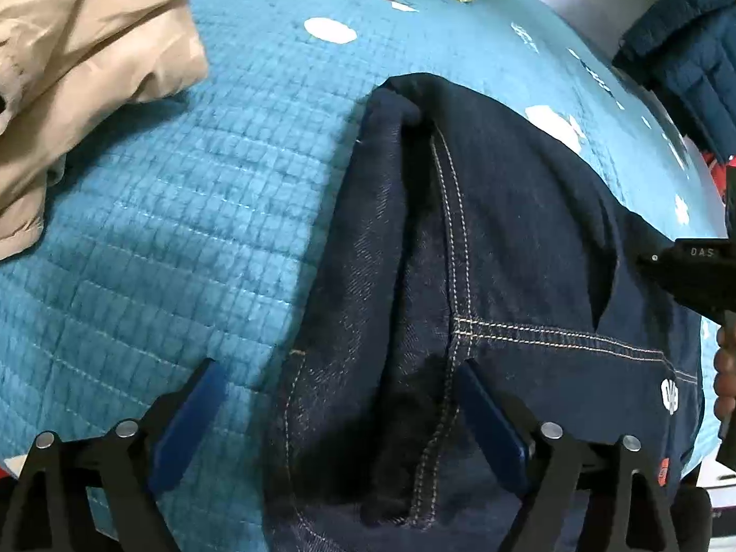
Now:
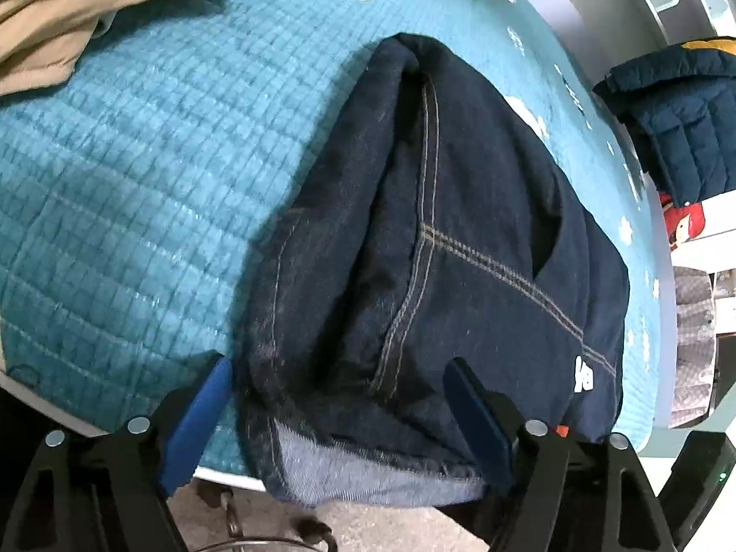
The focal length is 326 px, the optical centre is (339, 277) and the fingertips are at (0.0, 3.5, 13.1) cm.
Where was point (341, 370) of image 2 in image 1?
[371, 509]
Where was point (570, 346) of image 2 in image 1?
[647, 380]
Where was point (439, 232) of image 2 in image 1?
[478, 319]
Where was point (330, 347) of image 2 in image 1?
[354, 481]
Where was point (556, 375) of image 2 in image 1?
[632, 419]
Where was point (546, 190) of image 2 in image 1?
[595, 218]
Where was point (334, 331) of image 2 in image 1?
[356, 466]
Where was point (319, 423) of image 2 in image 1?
[353, 548]
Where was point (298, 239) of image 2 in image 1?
[303, 392]
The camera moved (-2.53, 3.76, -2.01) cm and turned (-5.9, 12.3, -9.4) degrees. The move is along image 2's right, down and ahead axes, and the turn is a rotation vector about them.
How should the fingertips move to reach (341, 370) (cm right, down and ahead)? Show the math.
Same point in image 1: (371, 509)
Lens distortion: too large to triangulate
Depth by eye ~ 12.5 cm
Right of the camera = (x - centre x) * depth / focal length = (341 - 339) * 12.5 / 326 = 0.1 cm
Down from the camera = (y - centre y) * depth / focal length = (370 - 277) * 12.5 / 326 = 3.6 cm
From the fingertips = (right, down, depth) - fingertips = (0.1, 3.6, 12.5) - (0.0, 3.5, 13.1) = (0.1, 0.1, -0.6) cm
Would the fingertips close on that exact spot? yes
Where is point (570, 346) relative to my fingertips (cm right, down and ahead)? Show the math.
Same point in image 1: (647, 380)
Lens distortion: too large to triangulate
Depth by eye ~ 19.2 cm
Right of the camera ~ 17.1 cm
Down from the camera ~ 5.1 cm
From the fingertips = (right, down, depth) - fingertips = (17.1, 5.1, 19.2) - (0.0, 3.5, 13.1) = (17.1, 1.6, 6.1) cm
Would the fingertips close on that exact spot? no
